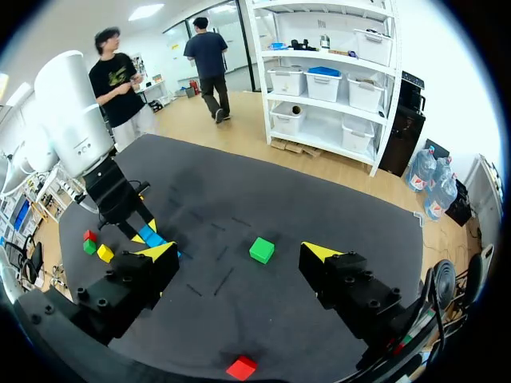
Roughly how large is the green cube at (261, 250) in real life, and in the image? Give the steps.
Real span ≈ 3.7 cm
Endpoints: (252, 245), (272, 256)
Span in the image = √((272 - 252)² + (256 - 245)²) = 23 px
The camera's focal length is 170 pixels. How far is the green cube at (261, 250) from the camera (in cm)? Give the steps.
Distance from the camera = focal length × real span / span in the image = 170 × 3.7 / 23 = 27.3 cm
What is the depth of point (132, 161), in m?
0.585
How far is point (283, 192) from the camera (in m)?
0.366
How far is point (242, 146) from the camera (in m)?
1.768
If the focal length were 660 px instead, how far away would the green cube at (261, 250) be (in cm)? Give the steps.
Distance from the camera = focal length × real span / span in the image = 660 × 3.7 / 23 = 106.2 cm
